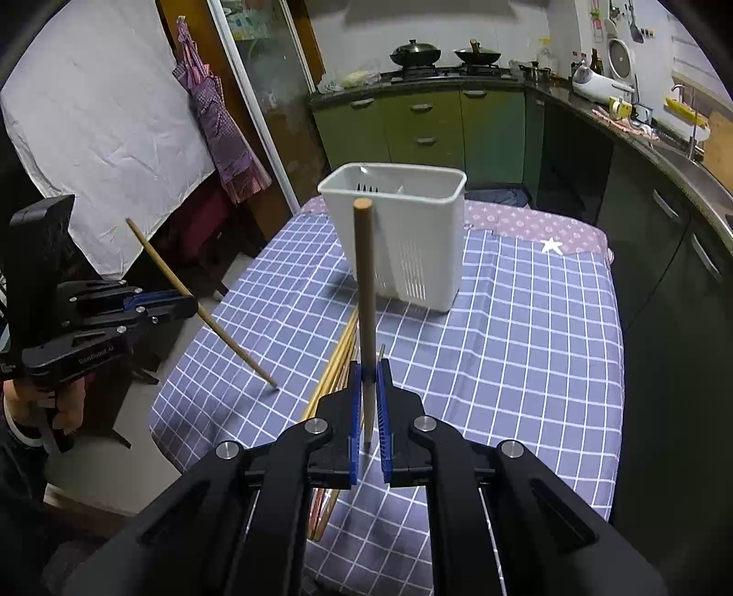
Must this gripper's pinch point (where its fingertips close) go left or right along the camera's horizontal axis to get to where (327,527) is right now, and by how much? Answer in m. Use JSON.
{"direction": "left", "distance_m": 0.036}

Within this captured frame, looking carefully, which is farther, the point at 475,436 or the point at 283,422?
the point at 283,422

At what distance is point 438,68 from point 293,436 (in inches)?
79.30

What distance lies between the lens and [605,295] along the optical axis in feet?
0.922

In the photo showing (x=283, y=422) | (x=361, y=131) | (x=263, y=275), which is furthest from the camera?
(x=361, y=131)

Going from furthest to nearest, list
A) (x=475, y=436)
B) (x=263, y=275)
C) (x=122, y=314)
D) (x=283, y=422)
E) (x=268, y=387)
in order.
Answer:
1. (x=263, y=275)
2. (x=268, y=387)
3. (x=283, y=422)
4. (x=475, y=436)
5. (x=122, y=314)

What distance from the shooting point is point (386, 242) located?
0.286 meters

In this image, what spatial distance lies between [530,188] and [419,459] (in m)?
1.863

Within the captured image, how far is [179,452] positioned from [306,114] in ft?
5.699

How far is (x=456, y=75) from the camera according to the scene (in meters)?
1.170

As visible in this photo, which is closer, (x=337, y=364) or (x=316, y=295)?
(x=337, y=364)

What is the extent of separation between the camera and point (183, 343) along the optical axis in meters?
1.445

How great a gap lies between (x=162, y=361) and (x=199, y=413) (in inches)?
58.77

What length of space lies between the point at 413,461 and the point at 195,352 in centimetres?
42.3

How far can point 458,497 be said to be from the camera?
5.1 cm

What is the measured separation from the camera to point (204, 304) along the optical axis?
1603 mm

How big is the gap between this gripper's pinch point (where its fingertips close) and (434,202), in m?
0.156

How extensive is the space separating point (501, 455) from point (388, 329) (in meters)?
0.274

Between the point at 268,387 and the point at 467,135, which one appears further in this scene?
the point at 467,135

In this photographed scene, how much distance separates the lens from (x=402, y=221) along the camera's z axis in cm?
25.0

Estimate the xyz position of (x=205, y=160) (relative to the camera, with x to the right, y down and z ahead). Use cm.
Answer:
(-74.8, -67.2, 105.9)

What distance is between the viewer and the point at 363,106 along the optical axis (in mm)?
1346

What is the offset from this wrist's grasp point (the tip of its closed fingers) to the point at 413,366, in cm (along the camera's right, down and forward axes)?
(5.3, 3.3, 16.9)

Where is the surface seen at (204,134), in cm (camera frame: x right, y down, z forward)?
(-75.7, -79.9, 100.6)

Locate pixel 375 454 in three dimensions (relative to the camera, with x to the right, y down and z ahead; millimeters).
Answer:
(12, 147, 246)

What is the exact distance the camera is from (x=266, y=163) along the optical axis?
1.178 metres

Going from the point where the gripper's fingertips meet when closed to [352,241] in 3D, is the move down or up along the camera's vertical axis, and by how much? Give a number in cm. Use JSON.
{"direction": "up", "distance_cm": 10.4}
